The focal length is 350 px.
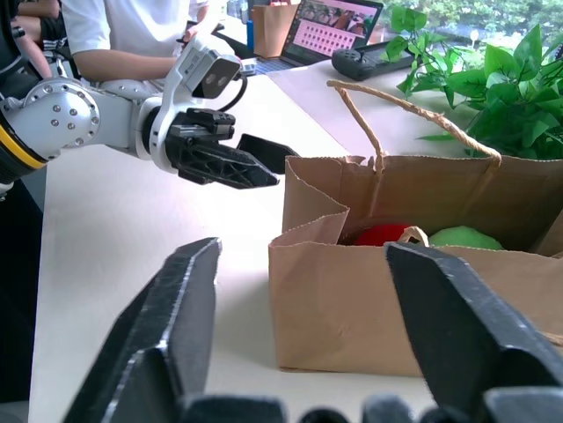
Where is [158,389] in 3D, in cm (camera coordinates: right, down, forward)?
(-2.1, 3.2, 6.1)

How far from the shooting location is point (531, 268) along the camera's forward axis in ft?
0.567

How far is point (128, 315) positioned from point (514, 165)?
285 millimetres

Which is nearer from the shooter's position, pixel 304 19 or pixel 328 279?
pixel 328 279

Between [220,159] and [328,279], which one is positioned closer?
[328,279]

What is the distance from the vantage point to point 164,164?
30.4 cm

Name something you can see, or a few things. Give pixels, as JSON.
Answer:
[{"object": "red chili toy", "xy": [380, 236]}]

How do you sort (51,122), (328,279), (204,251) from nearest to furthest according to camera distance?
(204,251)
(328,279)
(51,122)

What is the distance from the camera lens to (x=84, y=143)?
0.298 meters

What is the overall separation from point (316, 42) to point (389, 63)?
31.1cm

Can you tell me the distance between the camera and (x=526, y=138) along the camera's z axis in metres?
0.436

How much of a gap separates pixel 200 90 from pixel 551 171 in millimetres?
287

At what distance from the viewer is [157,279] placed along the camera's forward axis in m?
0.073

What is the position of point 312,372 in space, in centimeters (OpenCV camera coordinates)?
(2.6, 11.7, 25.3)

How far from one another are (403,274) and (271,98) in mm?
608

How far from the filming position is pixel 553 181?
0.259 meters

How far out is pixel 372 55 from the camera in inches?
29.59

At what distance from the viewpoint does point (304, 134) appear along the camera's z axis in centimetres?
54.8
